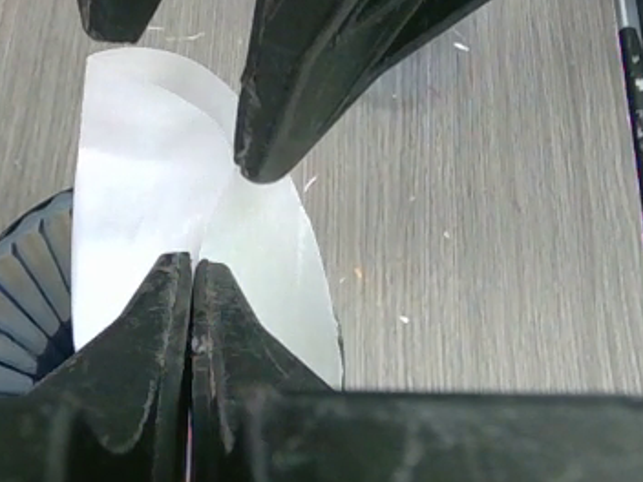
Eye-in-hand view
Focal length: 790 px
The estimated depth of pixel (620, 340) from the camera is 403 mm.
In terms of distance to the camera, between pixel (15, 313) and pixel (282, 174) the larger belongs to pixel (15, 313).
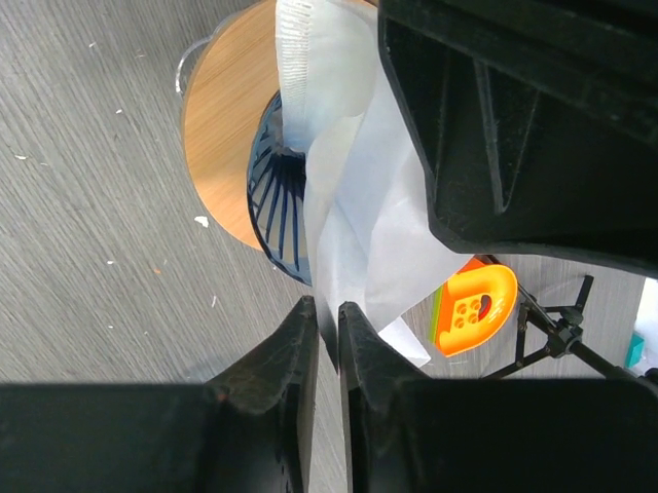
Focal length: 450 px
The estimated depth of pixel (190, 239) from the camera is 301 mm.
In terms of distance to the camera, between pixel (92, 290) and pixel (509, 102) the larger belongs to pixel (92, 290).
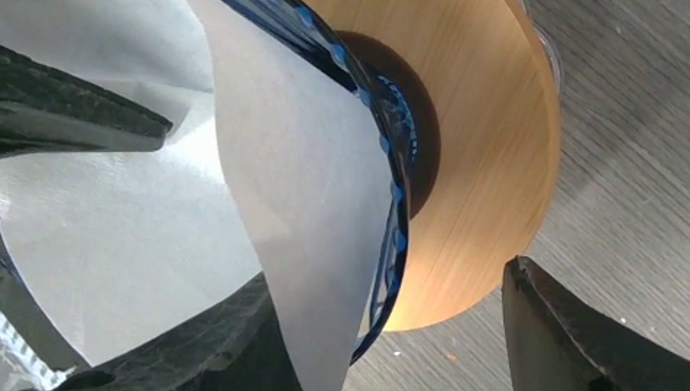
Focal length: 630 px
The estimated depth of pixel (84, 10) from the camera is 135 mm.
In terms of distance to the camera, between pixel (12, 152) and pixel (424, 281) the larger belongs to pixel (424, 281).
